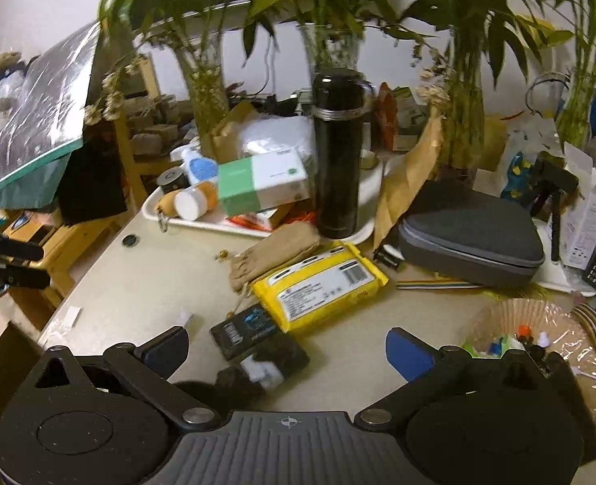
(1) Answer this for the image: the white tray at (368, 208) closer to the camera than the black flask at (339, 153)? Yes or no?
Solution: no
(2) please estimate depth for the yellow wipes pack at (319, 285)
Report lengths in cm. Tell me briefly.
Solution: About 34.5 centimetres from the camera.
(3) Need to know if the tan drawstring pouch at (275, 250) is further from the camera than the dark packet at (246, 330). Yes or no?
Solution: yes
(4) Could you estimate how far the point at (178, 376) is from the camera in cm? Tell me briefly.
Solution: The depth is 31.0 centimetres.
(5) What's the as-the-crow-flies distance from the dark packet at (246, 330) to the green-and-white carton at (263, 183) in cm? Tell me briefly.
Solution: I'd say 20.6 centimetres.
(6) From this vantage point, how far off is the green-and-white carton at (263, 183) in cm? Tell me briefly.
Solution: Around 42.3 centimetres.
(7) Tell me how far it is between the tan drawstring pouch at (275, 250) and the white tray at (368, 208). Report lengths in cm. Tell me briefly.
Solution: Estimated: 18.5 centimetres.
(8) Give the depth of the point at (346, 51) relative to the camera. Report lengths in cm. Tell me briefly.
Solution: It's about 38.3 centimetres away.
